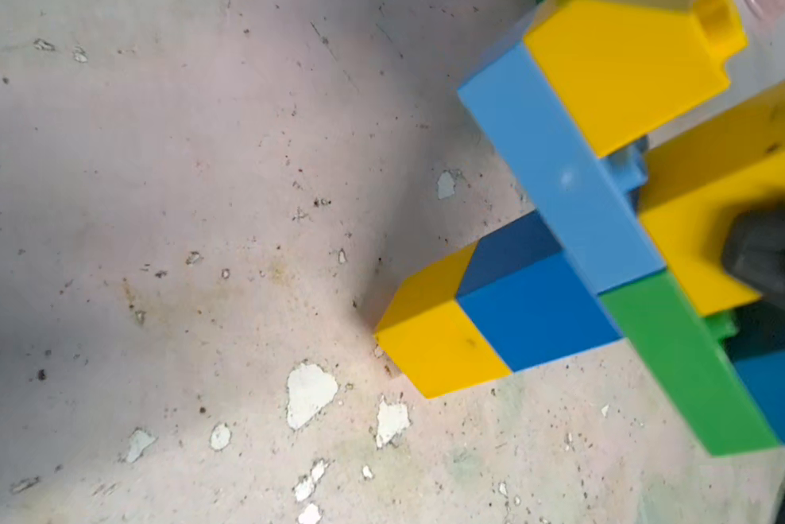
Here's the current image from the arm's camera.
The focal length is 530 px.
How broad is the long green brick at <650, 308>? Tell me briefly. Roughly 0.019 m.
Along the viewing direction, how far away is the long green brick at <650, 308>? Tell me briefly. 0.136 m, roughly.
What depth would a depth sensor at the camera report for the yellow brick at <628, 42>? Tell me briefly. Looks like 0.108 m.
